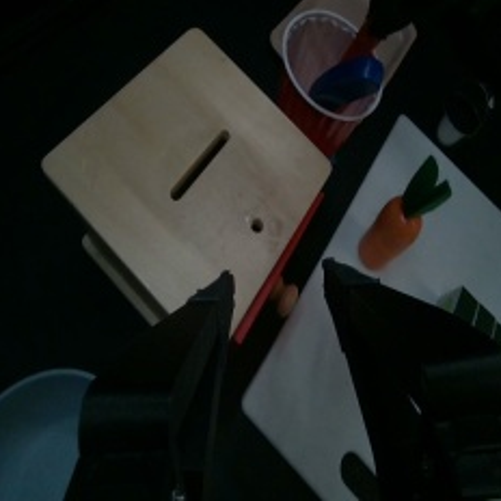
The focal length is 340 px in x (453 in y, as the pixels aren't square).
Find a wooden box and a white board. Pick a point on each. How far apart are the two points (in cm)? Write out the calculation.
Wooden box: at (182, 165), depth ~ 24.0 cm
White board: at (439, 294), depth ~ 39.0 cm
Gap in the image plane ~ 27.3 cm
Depth gap = 39.0 - 24.0 = 15.0 cm
Distance = sqrt(gap in the image plane**2 + depth gap**2) = sqrt(27.3**2 + 15.0**2) = 31.1 cm
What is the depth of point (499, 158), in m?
0.490
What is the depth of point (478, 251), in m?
0.424
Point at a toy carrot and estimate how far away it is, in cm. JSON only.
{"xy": [400, 225], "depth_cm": 31.0}
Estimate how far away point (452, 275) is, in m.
0.403
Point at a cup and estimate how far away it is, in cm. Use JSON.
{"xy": [322, 52], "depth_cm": 35.5}
